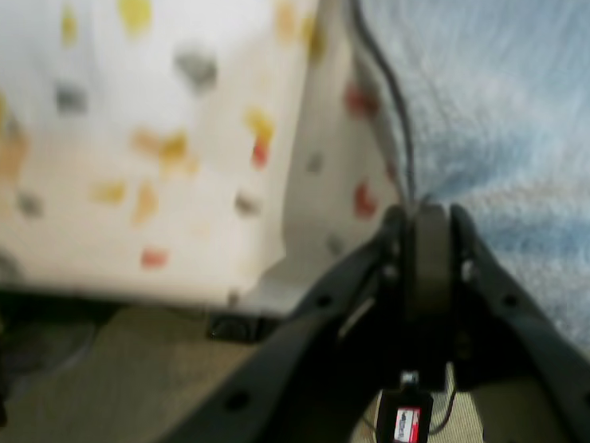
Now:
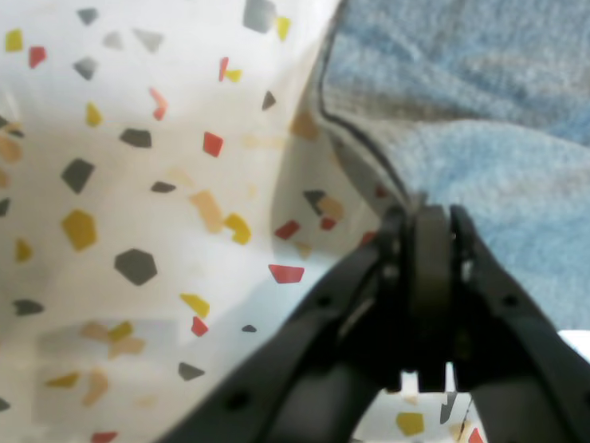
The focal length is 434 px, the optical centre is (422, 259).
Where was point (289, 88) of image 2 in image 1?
out of view
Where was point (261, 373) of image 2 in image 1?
on the gripper
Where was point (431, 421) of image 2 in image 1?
hidden
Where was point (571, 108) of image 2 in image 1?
out of view
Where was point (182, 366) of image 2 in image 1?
[238, 199]
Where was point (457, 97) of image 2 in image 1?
out of view
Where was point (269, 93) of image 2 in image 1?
out of view
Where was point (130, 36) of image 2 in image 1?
out of view
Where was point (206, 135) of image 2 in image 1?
out of view
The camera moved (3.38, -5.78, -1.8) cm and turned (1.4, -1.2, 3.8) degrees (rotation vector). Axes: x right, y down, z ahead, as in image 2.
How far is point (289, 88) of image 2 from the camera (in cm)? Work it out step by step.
Match in image 1: out of view, so can't triangulate
Depth by eye ≈ 17.7 cm
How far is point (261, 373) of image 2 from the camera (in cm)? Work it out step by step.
Match in image 1: it moves with the camera, so can't triangulate
Depth by eye ≈ 6.7 cm
